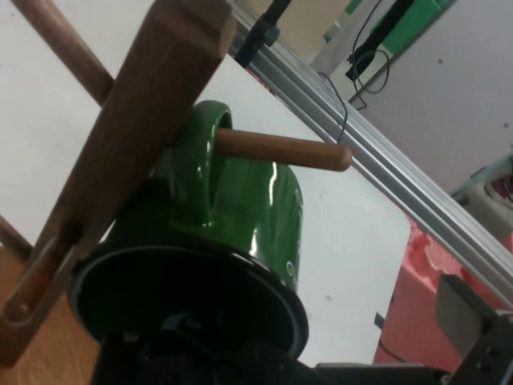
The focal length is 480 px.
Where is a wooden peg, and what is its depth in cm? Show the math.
Location: (280, 150)
Endpoints: (216, 142), (351, 159)
Apparent size = √((351 − 216)² + (159 − 142)²) = 136 px
Actual size ≈ 4.5 cm
Distance = focal length × actual size / apparent size = 480 × 4.5 / 136 = 15.9 cm
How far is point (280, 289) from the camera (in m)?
0.166
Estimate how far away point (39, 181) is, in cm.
43.2
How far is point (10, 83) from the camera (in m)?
0.472
